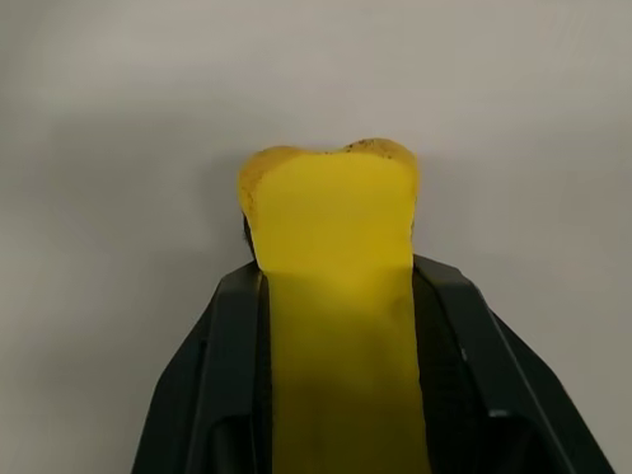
What's the camera's distance to the surface at (351, 198) (centimeters)?
~9.6 cm

What's the range from the camera to the surface at (252, 92) (centimeters)?
~12.2 cm

Say the depth of the surface at (239, 358). (in centimeters)
~6.7 cm

Tell me the distance between the camera and the surface at (323, 196). (in centimeters)
~9.6 cm

Who's closer to the camera, the surface at (369, 149) or the surface at (218, 324)?
the surface at (218, 324)

For this image, determine the depth of the surface at (275, 186). (in centimeters)
~9.5 cm

